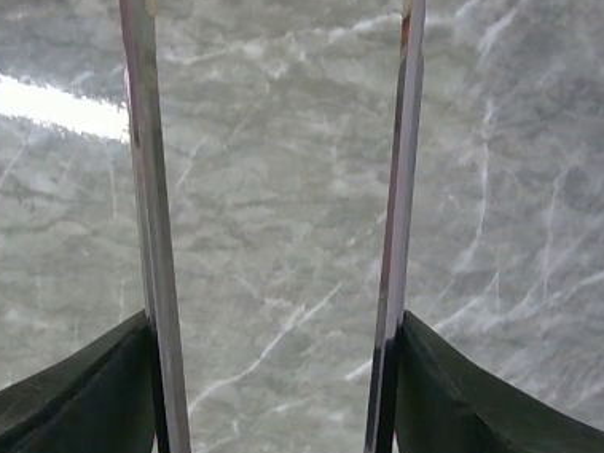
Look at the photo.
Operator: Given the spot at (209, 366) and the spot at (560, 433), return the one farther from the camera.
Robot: The spot at (209, 366).
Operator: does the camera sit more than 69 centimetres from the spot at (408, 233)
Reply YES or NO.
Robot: NO.
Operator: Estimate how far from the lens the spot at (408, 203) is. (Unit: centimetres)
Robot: Around 29.5 centimetres.
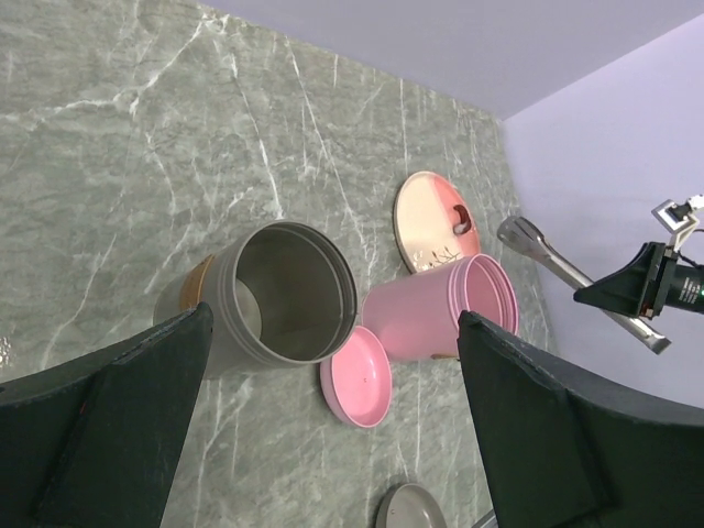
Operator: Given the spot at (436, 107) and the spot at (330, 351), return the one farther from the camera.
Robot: The spot at (436, 107).
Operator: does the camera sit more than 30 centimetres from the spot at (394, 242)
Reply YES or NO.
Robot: YES.
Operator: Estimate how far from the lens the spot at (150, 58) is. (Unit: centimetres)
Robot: Around 44.0 centimetres.
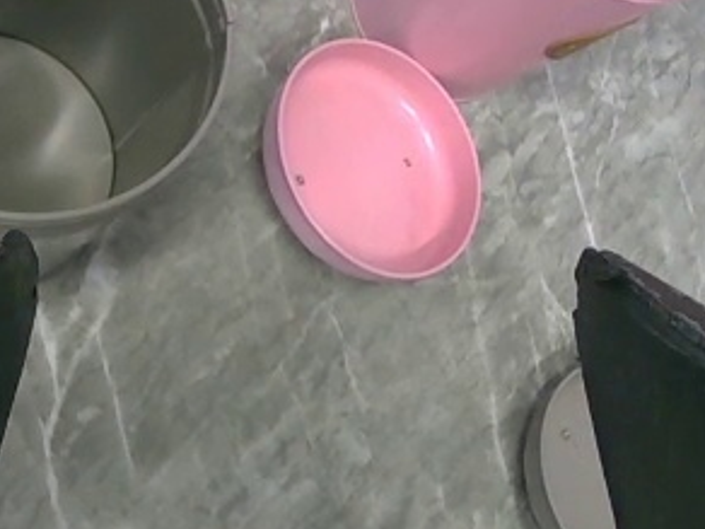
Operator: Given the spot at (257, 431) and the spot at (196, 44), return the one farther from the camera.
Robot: The spot at (257, 431).
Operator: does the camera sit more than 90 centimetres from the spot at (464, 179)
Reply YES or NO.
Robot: NO.
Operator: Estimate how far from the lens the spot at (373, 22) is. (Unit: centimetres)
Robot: Around 45.1 centimetres.
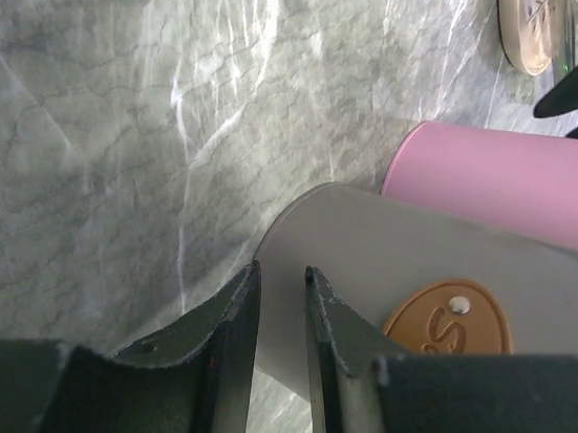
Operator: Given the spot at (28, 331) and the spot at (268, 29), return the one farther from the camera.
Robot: The spot at (268, 29).
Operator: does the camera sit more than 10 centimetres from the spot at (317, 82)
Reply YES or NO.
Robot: YES.
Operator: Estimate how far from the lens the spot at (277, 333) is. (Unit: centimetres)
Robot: Around 16.5 centimetres.
